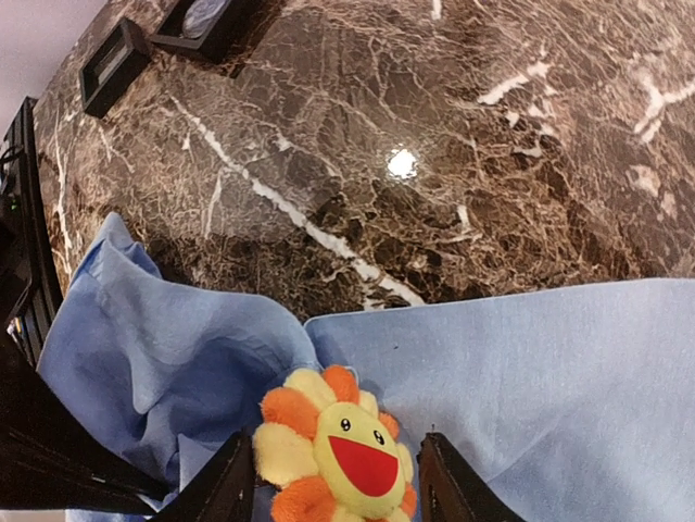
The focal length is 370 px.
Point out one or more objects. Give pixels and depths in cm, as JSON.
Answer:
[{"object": "brooch", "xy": [337, 455], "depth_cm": 9.6}]

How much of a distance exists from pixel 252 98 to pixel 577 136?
165 millimetres

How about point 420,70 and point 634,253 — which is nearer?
point 634,253

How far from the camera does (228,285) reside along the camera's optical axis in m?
0.18

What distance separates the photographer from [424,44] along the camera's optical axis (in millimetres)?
156

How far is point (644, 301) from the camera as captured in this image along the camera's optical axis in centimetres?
10.8

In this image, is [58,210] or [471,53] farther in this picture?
[58,210]

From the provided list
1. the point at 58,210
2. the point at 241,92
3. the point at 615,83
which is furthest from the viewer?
the point at 58,210

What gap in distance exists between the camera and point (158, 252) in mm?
204

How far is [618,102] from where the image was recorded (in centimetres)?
11.9

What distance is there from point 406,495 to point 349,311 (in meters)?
0.08

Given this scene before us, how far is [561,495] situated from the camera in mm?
107

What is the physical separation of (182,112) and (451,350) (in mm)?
206

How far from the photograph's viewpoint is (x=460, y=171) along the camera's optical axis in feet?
0.47

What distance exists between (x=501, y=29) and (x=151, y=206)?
22.0cm

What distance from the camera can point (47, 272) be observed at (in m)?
0.26

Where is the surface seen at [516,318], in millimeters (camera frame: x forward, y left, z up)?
(128, -67, -21)

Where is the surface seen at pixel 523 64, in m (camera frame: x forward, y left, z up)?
(0.137, -0.084, 0.089)
